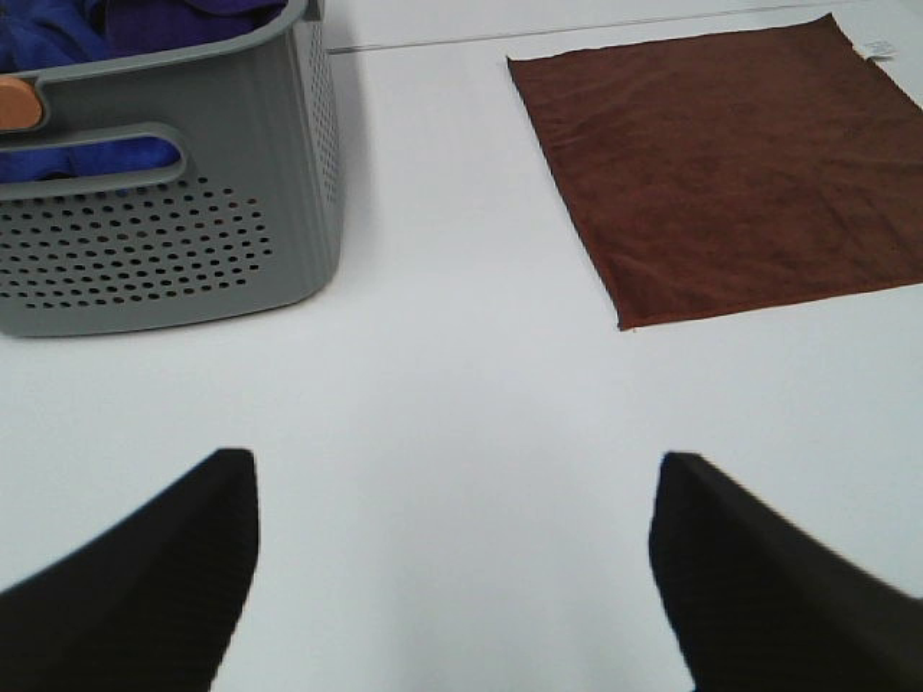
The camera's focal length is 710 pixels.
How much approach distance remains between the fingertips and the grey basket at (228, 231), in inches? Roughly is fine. Approx. 12 inches.
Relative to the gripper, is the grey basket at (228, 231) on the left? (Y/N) Y.
